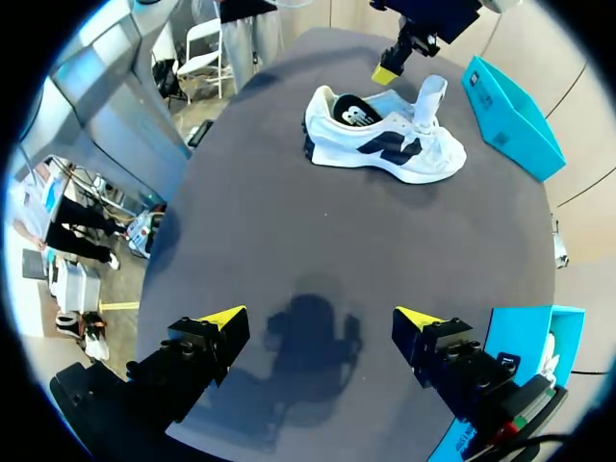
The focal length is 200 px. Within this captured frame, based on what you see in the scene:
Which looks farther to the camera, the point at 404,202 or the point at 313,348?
the point at 404,202

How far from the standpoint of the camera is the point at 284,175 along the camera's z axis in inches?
12.54

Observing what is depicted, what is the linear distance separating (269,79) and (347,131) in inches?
13.97

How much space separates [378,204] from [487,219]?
239 mm

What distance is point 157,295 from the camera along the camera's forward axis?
26.3 centimetres

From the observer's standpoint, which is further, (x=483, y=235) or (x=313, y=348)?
(x=483, y=235)

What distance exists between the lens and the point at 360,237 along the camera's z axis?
0.292m

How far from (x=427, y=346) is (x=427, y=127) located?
0.275m

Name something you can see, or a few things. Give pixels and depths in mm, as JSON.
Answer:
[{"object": "shoe", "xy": [384, 143], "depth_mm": 256}]

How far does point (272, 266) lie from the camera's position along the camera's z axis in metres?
0.281

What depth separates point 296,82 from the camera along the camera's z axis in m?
0.392

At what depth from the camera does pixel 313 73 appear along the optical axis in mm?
404

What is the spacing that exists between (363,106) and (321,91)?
2.75 inches

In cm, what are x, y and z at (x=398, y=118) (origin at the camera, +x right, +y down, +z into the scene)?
(10.1, -15.4, 21.8)

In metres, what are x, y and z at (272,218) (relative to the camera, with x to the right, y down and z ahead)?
(-0.074, -0.027, 0.299)

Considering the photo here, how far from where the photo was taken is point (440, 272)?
0.908ft

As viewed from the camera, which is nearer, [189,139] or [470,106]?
[470,106]

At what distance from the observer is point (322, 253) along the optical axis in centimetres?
28.6
